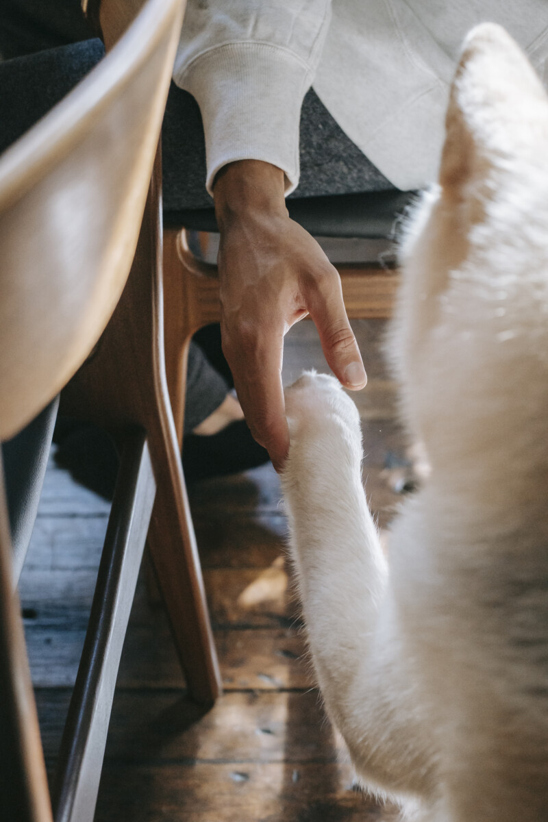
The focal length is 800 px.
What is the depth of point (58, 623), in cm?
80.3
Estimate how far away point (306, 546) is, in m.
0.502
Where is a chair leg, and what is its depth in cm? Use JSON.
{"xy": [148, 405], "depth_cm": 56.8}
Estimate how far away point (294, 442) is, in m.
0.517
